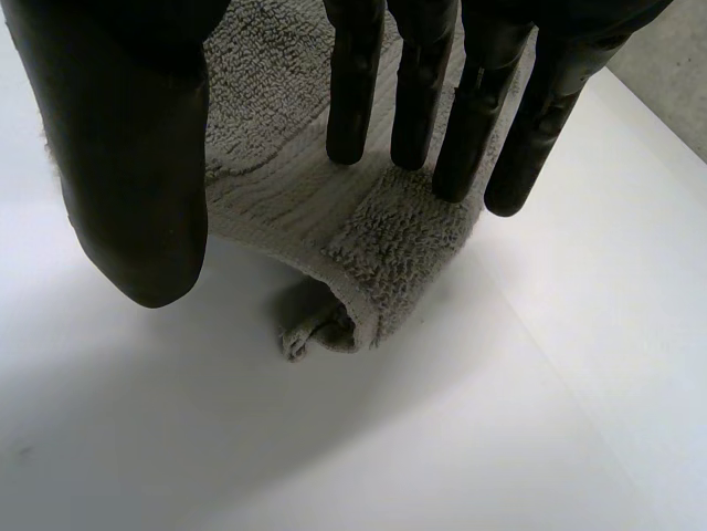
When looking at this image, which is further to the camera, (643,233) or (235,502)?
(643,233)

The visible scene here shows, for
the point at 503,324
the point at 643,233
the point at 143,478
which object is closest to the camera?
the point at 143,478

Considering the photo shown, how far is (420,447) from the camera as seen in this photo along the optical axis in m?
0.222

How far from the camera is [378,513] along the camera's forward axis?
0.200 metres

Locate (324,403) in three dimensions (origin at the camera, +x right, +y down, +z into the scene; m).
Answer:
(-0.013, 0.070, 0.217)

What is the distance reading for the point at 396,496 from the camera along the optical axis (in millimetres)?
207

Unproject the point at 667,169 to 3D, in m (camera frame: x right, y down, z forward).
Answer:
(0.359, -0.104, 0.486)

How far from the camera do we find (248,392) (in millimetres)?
208

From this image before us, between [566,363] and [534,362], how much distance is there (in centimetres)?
2.6

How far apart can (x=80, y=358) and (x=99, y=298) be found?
2.9 centimetres

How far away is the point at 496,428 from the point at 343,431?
0.090m

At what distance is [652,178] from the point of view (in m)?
0.452

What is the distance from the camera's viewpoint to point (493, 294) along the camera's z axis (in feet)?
0.949

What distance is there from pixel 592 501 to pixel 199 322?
9.18 inches

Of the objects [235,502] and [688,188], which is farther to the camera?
[688,188]

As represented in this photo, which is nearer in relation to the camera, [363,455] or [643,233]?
[363,455]

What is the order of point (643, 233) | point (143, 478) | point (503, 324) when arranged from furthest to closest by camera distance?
1. point (643, 233)
2. point (503, 324)
3. point (143, 478)

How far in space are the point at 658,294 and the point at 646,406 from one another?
0.109 meters

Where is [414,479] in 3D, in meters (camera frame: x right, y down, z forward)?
(0.032, 0.107, 0.214)

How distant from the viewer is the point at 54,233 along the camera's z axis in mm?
211

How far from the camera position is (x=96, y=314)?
0.660 feet

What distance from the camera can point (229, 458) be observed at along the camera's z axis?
0.193 metres

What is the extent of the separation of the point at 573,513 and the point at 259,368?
184 millimetres
